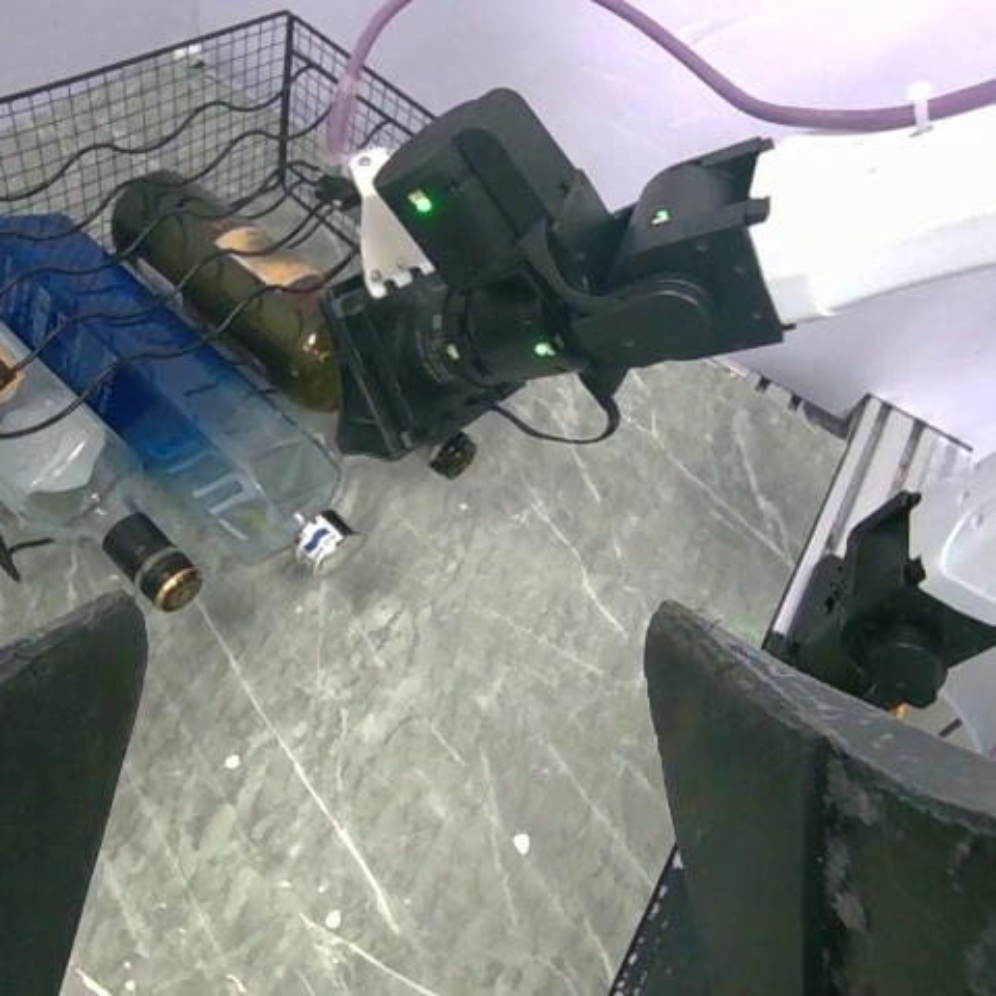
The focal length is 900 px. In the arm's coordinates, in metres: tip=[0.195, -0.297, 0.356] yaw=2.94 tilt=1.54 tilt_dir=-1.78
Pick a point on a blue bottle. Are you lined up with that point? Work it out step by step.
Blue bottle: at (133, 353)
Where the gripper would land if lowered vertically: (264, 975)
Gap right in the image ≈ -0.117 m
Gap up in the image ≈ 0.304 m
Image right, in the arm's axes = (cos(yaw), sin(yaw)) = (cos(2.94), sin(2.94)) = (-0.980, 0.200)
Image up, in the arm's axes = (-sin(yaw), cos(yaw)) = (-0.200, -0.980)
Move = gap right × image right + gap up × image up = -0.117 × (-0.980, 0.200) + 0.304 × (-0.200, -0.980) = (0.054, -0.321) m
New position = tip + move = (0.195, -0.297) + (0.054, -0.321) = (0.249, -0.618) m
Distance to move = √(0.054² + (-0.321)²) = 0.326 m
Lined up (within 0.02 m)? 0.326 ≥ 0.02, so no
